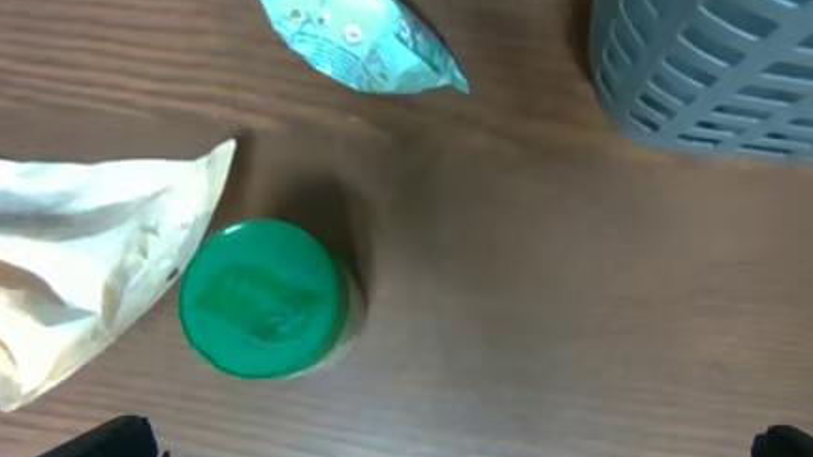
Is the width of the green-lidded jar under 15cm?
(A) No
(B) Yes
(B)
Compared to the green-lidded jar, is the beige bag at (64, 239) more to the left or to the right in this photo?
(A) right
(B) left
(B)
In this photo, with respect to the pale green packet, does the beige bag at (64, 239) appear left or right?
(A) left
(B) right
(A)
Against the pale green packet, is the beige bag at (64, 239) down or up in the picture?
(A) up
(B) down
(B)
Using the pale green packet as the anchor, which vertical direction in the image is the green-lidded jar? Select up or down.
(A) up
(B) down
(B)
